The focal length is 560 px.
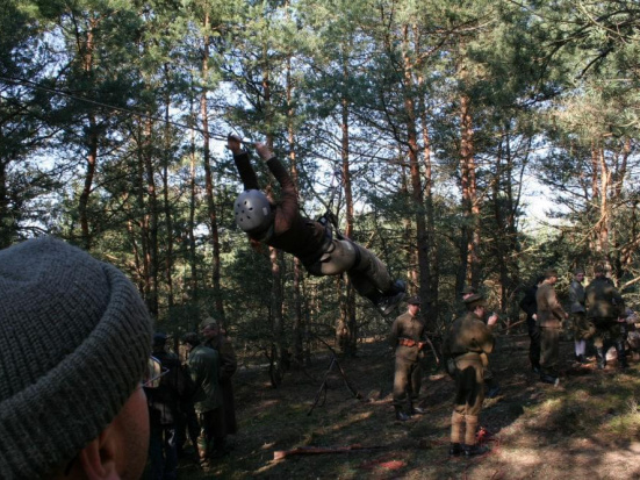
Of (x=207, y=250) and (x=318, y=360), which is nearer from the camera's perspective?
(x=318, y=360)

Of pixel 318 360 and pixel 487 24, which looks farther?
pixel 318 360

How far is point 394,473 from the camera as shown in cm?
738

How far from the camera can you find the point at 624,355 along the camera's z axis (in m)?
11.0

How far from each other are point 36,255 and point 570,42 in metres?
9.36

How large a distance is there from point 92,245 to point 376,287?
10024mm

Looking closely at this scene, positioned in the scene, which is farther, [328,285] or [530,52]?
[328,285]

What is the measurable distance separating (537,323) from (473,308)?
321cm

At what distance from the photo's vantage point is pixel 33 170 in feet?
43.9

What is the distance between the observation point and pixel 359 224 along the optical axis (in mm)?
17957

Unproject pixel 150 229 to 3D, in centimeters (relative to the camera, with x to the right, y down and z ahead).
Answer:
(-557, -34, 1833)

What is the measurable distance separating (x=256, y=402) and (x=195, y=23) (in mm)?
11101

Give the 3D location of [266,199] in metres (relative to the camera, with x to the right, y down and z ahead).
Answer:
(-0.46, -0.35, 4.80)

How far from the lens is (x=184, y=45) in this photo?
1696 centimetres

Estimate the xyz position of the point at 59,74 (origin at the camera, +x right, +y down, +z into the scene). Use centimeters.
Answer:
(-573, -363, 1229)

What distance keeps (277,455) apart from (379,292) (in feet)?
12.7

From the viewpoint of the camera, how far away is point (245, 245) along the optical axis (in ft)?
70.5

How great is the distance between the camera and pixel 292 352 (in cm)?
1743

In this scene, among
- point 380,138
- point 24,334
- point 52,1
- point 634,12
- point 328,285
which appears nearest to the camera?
point 24,334

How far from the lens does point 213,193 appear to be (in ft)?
63.0

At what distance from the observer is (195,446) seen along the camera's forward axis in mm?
8041

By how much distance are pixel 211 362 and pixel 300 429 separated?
323 centimetres

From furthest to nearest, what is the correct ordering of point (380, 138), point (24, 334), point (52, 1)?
point (380, 138) > point (52, 1) > point (24, 334)
